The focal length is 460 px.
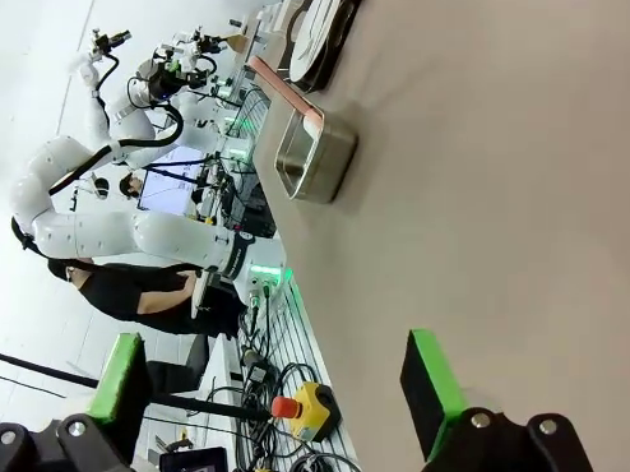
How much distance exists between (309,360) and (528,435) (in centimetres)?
85.0

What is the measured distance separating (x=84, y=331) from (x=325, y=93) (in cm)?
366.2

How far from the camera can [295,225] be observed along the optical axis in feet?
2.491

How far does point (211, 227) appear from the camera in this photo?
1.124 meters

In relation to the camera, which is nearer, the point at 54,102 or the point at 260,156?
the point at 260,156

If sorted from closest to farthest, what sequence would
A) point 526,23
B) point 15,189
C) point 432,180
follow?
point 526,23 → point 432,180 → point 15,189

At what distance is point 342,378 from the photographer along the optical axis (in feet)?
1.562

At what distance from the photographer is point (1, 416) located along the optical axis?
2.392m

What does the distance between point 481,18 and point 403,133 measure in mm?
154

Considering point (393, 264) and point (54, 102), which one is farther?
point (54, 102)

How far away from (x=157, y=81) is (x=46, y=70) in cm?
385.6

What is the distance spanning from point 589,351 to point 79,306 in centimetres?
433.7

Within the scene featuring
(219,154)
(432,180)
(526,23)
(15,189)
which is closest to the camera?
(526,23)

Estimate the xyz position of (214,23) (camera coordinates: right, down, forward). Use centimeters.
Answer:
(-106.3, -229.8, 453.4)

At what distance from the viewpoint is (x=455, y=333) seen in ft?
1.111

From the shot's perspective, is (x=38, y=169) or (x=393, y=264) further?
(x=38, y=169)

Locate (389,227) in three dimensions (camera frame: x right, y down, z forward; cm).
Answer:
(7.8, -0.8, 47.6)

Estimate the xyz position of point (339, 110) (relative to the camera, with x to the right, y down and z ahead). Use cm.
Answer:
(4.0, -19.6, 70.1)

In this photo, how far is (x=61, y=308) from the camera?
3699 mm

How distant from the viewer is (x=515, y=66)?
0.339 meters

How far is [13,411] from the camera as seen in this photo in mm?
2485

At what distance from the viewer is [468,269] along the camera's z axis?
0.346 meters

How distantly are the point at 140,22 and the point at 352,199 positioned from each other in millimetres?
4633
